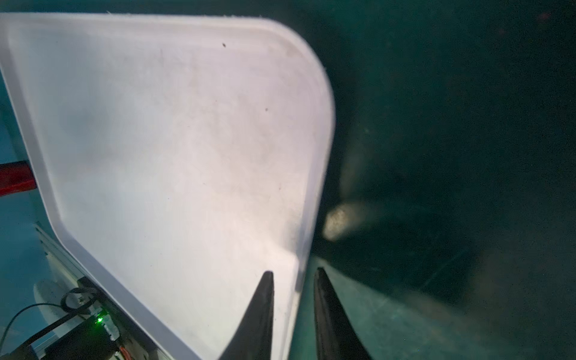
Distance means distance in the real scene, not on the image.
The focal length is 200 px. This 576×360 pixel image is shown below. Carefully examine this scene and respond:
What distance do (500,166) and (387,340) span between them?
87 millimetres

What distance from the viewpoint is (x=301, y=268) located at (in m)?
0.106

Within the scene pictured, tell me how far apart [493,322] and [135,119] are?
0.679ft

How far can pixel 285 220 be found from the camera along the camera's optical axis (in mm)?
103

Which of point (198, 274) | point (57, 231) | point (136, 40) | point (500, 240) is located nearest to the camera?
point (500, 240)

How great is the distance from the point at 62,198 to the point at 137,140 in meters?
0.222

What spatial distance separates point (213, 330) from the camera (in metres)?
0.163

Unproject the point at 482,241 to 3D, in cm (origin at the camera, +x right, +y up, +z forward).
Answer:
(6.6, -2.5, 6.9)

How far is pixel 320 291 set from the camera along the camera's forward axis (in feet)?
0.245

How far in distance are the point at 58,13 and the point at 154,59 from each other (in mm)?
109

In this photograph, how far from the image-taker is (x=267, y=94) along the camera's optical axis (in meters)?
0.089

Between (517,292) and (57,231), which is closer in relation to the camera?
(517,292)

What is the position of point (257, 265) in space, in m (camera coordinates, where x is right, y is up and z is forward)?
(-0.019, -0.055, 0.119)

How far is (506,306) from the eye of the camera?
0.071 metres

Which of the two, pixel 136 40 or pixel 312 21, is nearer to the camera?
pixel 312 21

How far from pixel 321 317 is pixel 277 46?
97mm

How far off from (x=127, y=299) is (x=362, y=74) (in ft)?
1.022

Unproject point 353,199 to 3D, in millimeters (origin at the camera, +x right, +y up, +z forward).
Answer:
(27, -14, 86)

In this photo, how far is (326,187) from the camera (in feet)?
0.292

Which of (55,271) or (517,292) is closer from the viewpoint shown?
(517,292)

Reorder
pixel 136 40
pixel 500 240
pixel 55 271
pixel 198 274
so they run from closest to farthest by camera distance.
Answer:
1. pixel 500 240
2. pixel 136 40
3. pixel 198 274
4. pixel 55 271

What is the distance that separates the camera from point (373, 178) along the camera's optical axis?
0.262 feet

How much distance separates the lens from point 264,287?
78 mm
